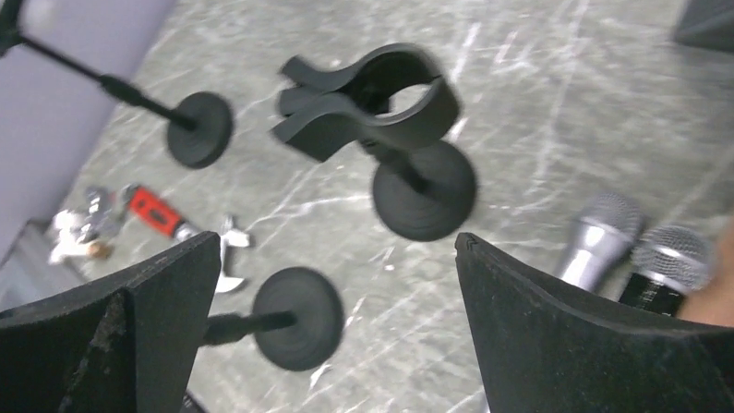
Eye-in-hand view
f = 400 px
Looking at this image, would you say the gripper sits to the right of the microphone at (674,253)?
1. No
2. Yes
1.
To place the small stand at (424,186) at the microphone at (674,253), which direction across the image would it travel, left or right?
1. left
2. right
2.
Should the microphone at (674,253) go down or up in the frame in order to reach the small stand at (424,186)?
1. down
2. up
2.
